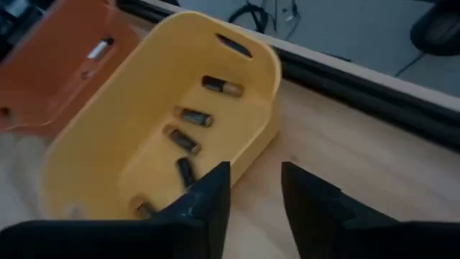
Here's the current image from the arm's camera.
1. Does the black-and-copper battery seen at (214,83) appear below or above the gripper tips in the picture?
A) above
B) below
A)
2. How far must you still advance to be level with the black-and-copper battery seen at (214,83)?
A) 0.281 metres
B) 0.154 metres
B)
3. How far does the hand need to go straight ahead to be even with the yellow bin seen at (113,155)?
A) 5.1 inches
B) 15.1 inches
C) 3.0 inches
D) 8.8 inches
A)
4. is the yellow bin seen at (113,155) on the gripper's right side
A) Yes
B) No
B)
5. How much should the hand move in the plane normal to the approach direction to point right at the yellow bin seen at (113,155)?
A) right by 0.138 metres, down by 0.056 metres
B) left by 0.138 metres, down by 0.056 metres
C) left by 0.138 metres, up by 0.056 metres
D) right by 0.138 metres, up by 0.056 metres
B)
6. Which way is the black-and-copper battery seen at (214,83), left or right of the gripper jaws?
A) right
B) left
B)
